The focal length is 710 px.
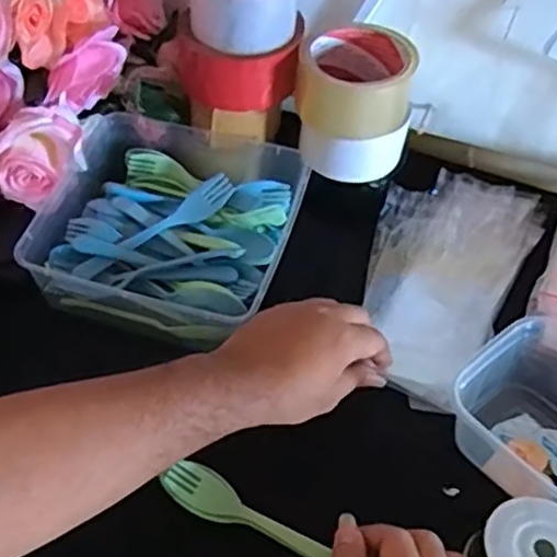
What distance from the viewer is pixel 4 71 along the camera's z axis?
23.95 inches

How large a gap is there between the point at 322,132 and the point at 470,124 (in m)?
0.162

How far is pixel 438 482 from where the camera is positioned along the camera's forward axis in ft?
1.683

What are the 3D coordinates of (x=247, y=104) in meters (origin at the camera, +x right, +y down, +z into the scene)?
(-0.031, -0.149, 0.629)

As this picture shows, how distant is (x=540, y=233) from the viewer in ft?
2.136

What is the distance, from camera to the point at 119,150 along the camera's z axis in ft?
2.201

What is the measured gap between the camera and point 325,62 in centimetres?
63.3

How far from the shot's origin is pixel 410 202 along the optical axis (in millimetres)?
669

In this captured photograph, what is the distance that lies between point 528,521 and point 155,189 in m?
0.409

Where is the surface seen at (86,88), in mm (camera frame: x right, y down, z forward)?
(-169, -164, 612)

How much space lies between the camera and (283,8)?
58.6cm

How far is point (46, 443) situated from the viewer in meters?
0.360

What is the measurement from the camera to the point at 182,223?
60.6 cm

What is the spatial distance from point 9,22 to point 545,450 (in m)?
0.516

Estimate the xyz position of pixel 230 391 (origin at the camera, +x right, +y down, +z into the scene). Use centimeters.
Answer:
(-3.2, 7.0, 43.5)

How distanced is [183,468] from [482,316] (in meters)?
0.284
